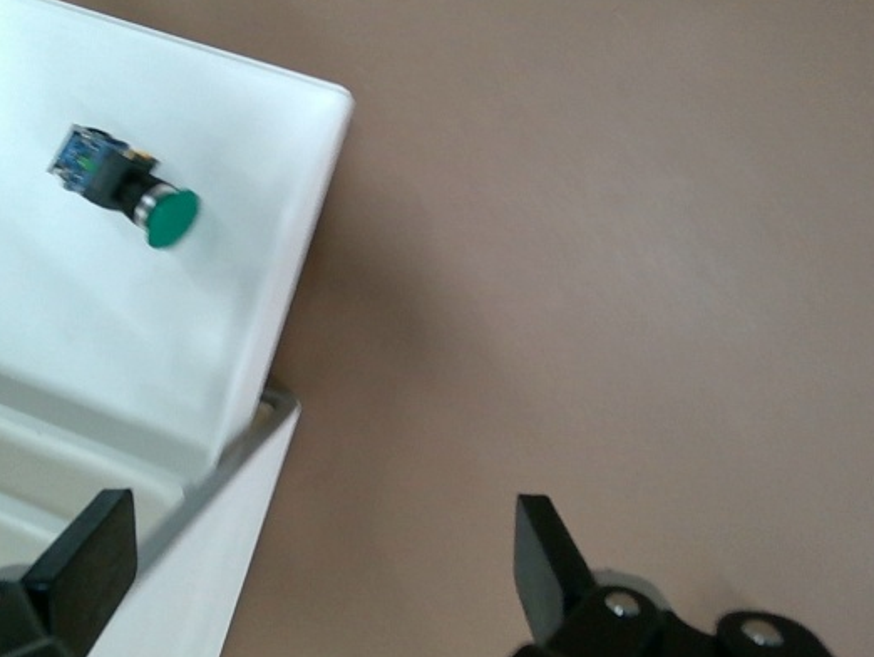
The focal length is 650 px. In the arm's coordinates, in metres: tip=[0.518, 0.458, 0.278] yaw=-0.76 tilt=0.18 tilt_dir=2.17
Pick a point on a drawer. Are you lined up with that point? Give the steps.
Drawer: pixel (37, 324)
Going straight down, the gripper lands at: (427, 330)
Error right in the picture ~ -0.237 m
Error up in the picture ~ 0.012 m
Picture right, in the arm's axes = (cos(yaw), sin(yaw)) = (cos(-0.76), sin(-0.76)) = (0.725, -0.689)
Picture up, in the arm's axes = (-sin(yaw), cos(yaw)) = (0.689, 0.725)
Move = error right * picture right + error up * picture up = -0.237 * (0.725, -0.689) + 0.012 * (0.689, 0.725) = (-0.164, 0.172) m
Target = tip + move = (0.518, 0.458) + (-0.164, 0.172) = (0.354, 0.630) m
Length of the move = sqrt((-0.164)**2 + 0.172**2) = 0.238 m
Lined up (within 0.02 m)? 0.238 >= 0.02, so no
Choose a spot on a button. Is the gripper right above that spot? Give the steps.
Button: pixel (128, 181)
Going straight down, the gripper lands at: (427, 330)
Error right in the picture ~ -0.157 m
Error up in the picture ~ 0.097 m
Picture right, in the arm's axes = (cos(yaw), sin(yaw)) = (cos(-0.76), sin(-0.76)) = (0.725, -0.689)
Picture up, in the arm's axes = (-sin(yaw), cos(yaw)) = (0.689, 0.725)
Move = error right * picture right + error up * picture up = -0.157 * (0.725, -0.689) + 0.097 * (0.689, 0.725) = (-0.047, 0.178) m
Target = tip + move = (0.518, 0.458) + (-0.047, 0.178) = (0.471, 0.636) m
Length of the move = sqrt((-0.047)**2 + 0.178**2) = 0.184 m
Lined up (within 0.02 m)? 0.184 >= 0.02, so no
